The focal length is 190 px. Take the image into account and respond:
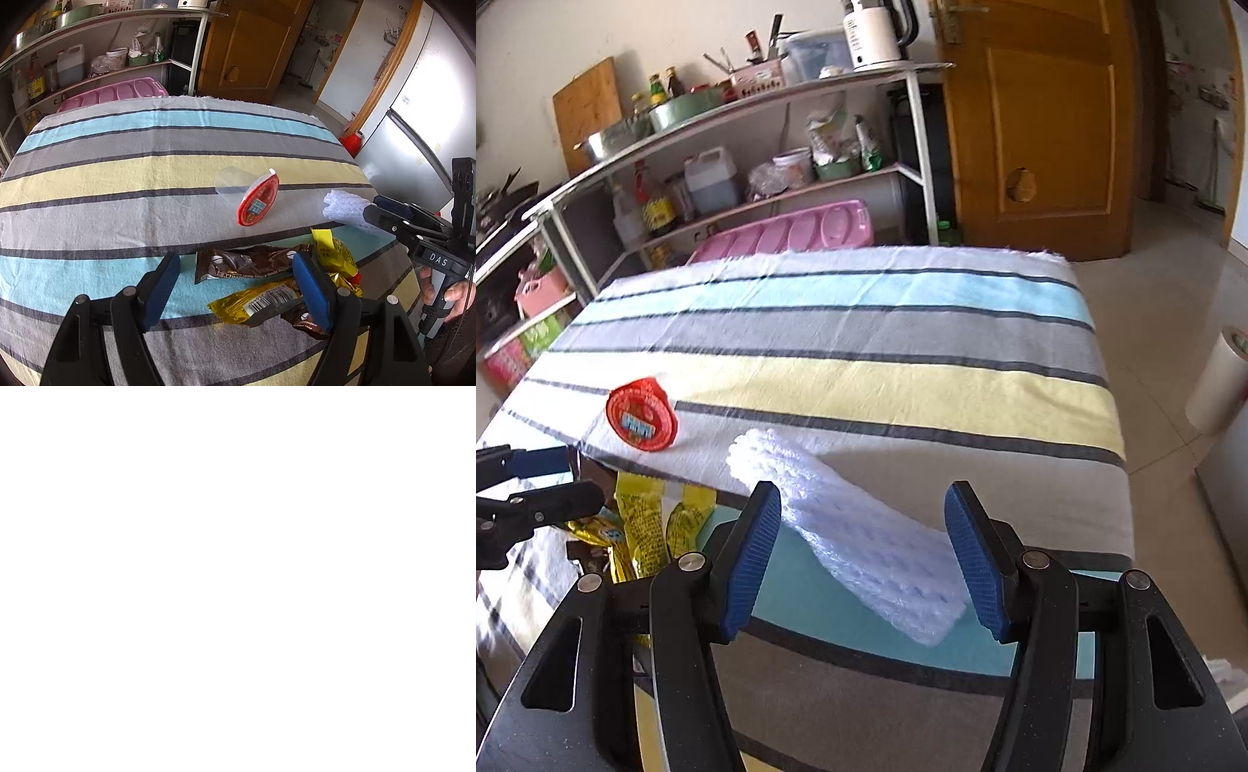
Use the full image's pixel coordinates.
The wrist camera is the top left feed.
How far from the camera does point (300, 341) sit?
96mm

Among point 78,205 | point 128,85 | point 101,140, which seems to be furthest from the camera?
point 128,85

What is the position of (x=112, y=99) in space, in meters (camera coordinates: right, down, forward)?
(-0.520, -0.403, 0.569)

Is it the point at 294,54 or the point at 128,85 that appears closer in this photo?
the point at 128,85

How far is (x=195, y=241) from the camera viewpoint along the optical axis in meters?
0.128

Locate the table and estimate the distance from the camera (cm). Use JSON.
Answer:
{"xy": [117, 185], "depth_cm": 13.9}

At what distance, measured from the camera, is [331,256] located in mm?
119

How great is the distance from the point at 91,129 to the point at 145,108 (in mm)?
84

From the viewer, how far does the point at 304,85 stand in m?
2.863

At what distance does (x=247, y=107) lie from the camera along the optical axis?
291mm

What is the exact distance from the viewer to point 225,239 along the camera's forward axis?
136 mm

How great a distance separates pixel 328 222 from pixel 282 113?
8.76 inches

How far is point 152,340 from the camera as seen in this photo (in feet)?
0.251

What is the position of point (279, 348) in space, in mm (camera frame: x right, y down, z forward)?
(29, 105, 91)

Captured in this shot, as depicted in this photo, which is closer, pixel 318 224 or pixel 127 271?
pixel 127 271

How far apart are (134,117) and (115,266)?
19.4 centimetres

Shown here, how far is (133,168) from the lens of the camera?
0.154 m

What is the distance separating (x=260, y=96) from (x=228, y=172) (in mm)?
1442
